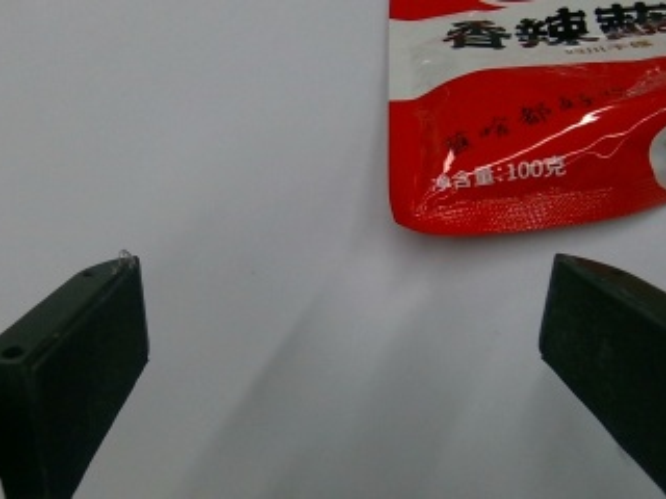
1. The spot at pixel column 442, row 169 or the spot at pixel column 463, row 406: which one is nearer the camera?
spot at pixel column 463, row 406
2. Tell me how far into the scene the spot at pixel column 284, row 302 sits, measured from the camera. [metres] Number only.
0.146
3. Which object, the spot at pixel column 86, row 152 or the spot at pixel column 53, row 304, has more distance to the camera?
spot at pixel column 86, row 152
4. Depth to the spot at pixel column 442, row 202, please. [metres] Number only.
0.140
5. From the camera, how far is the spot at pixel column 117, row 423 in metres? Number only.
0.132
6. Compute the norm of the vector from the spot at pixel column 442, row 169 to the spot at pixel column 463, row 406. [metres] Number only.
0.070
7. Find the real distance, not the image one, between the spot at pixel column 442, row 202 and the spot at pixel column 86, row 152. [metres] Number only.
0.159
